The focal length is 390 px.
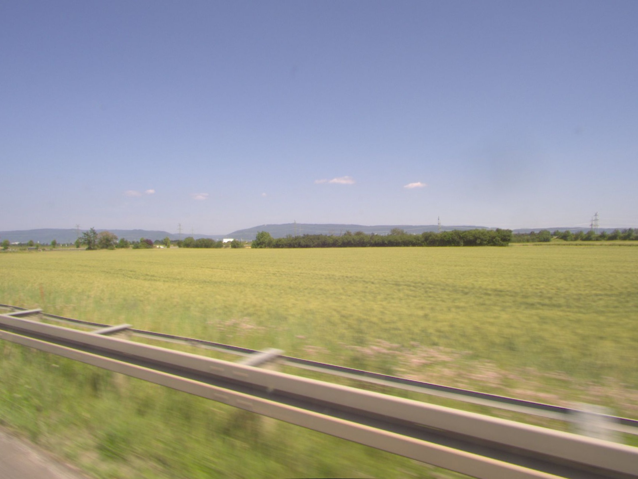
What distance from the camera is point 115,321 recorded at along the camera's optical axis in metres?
6.65

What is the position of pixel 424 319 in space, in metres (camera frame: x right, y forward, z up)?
(2.77, 10.21, -2.03)

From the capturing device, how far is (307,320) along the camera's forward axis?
9996 mm

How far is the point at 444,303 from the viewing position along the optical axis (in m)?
14.2

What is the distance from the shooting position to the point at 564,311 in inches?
529

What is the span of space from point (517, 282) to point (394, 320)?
17.3 meters

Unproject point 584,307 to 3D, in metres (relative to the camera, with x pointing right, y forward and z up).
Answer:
(10.09, 14.55, -2.50)

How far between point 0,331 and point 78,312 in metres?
2.97

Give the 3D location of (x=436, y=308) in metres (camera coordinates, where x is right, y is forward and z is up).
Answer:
(3.72, 12.25, -2.10)

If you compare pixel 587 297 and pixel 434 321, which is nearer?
pixel 434 321

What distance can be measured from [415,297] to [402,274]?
449 inches

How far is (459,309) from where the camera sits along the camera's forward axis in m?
12.6

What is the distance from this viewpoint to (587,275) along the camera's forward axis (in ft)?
92.3

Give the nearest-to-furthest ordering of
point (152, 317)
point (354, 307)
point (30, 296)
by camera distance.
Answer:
1. point (152, 317)
2. point (30, 296)
3. point (354, 307)

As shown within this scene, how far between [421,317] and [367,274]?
18630 millimetres

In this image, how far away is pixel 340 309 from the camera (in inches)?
454

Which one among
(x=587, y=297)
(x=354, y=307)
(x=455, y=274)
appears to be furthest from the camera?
(x=455, y=274)

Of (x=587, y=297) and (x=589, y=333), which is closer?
(x=589, y=333)

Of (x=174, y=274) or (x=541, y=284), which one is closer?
(x=541, y=284)

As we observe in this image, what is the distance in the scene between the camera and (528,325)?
30.6 ft

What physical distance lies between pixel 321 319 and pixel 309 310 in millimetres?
1118

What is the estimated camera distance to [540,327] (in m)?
9.23

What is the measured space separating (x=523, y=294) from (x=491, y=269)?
15796 millimetres
